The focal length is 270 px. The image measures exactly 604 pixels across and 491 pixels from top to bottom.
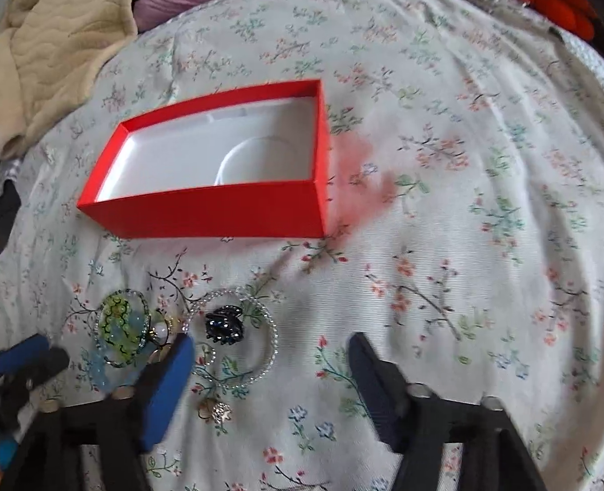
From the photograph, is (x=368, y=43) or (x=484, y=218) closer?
(x=484, y=218)

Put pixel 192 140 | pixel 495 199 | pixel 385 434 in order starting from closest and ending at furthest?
pixel 385 434, pixel 495 199, pixel 192 140

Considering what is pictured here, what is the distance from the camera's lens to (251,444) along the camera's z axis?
0.13m

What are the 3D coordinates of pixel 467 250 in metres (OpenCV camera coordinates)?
(0.104, 0.001, 0.149)

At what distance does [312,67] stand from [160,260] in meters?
0.24

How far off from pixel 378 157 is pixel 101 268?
24.4 cm

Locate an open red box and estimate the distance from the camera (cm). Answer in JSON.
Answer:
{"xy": [210, 214], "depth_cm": 15.7}

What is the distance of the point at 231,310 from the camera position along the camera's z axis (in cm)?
16.3

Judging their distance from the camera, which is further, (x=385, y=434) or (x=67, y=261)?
(x=67, y=261)

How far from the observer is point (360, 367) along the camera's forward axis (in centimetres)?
9.6

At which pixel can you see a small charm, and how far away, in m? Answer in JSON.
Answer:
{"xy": [215, 411], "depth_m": 0.138}

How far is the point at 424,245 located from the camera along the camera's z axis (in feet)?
0.50

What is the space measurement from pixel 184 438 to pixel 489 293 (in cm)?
21.0

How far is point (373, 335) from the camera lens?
14.2 centimetres

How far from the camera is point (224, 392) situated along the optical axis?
14.4 cm

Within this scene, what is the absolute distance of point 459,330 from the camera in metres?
0.13

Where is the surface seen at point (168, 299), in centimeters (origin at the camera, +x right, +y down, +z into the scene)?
(-9.2, 3.7, 17.2)

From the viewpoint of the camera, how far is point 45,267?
0.21 m

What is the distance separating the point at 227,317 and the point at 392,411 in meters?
0.12

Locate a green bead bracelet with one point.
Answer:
(120, 322)

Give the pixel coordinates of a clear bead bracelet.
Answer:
(274, 335)

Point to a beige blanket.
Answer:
[45,55]

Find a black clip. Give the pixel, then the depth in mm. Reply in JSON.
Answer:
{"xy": [224, 322], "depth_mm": 159}
